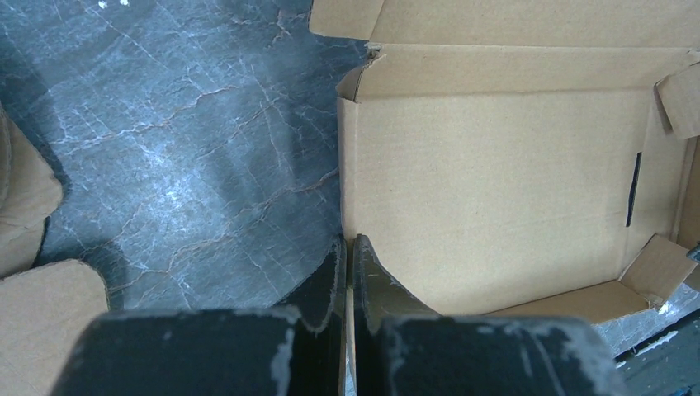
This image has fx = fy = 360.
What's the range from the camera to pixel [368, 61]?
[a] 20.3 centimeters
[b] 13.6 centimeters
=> b
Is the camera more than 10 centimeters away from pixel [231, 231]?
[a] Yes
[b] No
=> a
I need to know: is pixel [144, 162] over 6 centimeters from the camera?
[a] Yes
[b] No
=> a
